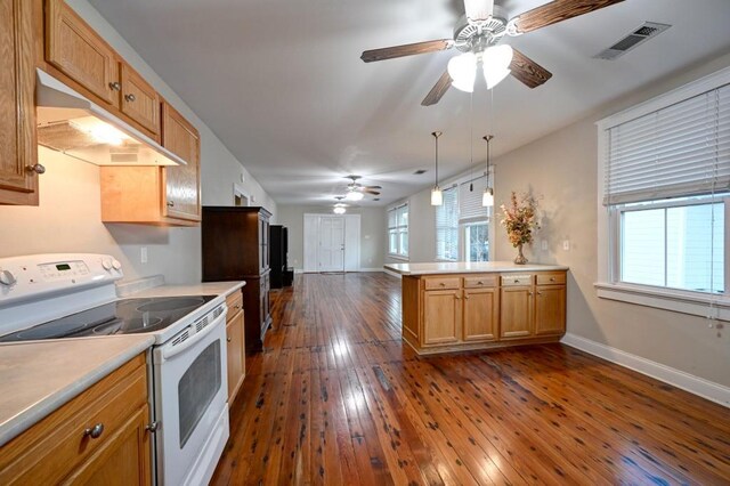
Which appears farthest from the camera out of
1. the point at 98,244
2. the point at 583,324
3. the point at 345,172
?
the point at 345,172

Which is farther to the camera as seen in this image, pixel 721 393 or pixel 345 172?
pixel 345 172

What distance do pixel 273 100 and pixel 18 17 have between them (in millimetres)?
1862

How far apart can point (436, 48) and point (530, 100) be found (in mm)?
1617

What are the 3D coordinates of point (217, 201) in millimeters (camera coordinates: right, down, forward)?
(-1772, -499, 3664)

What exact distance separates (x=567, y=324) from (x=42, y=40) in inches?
176

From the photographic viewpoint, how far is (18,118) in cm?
92

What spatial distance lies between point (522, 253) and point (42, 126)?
14.3 feet

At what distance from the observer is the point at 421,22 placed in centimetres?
174

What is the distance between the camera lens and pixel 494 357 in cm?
313

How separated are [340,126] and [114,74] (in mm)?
2122

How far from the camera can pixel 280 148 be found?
407cm

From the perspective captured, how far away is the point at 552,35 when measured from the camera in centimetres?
187

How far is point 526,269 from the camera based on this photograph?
11.0 feet

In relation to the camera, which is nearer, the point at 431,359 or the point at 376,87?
the point at 376,87

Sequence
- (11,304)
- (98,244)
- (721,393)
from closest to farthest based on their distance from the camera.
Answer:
(11,304), (98,244), (721,393)

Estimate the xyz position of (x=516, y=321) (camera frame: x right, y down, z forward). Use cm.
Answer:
(166, 86, 336)

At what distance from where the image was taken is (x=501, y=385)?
8.32ft

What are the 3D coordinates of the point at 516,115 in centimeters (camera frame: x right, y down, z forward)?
(152, -128, 308)

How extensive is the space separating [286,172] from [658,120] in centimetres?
486

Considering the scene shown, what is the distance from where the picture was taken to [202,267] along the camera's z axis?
3.20m

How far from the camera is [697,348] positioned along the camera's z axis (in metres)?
2.32
